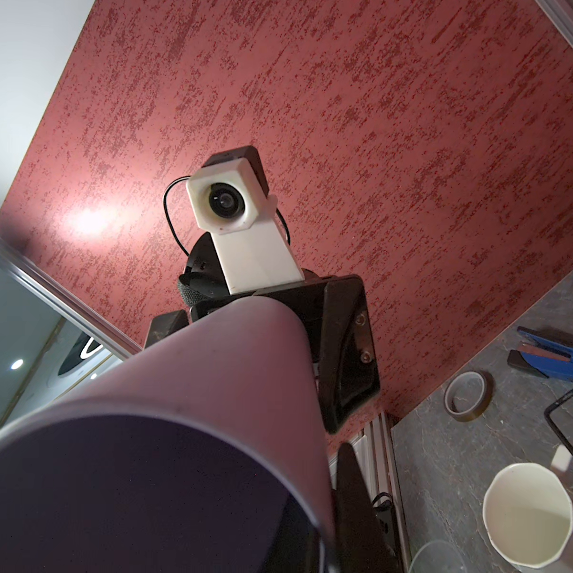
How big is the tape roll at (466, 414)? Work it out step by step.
True span ≈ 9.8 cm
Opposite edges: (450, 416), (486, 374)
Span in pixels = √((486 - 450)² + (416 - 374)²) = 55 px
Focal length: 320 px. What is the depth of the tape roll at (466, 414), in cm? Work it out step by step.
Depth = focal length × true span / span in pixels = 320 × 9.8 / 55 = 57.0 cm
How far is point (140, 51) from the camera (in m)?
0.59
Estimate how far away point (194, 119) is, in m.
0.62
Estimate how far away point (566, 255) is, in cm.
64.1
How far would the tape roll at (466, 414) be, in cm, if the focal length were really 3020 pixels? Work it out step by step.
Depth = focal length × true span / span in pixels = 3020 × 9.8 / 55 = 538.1 cm
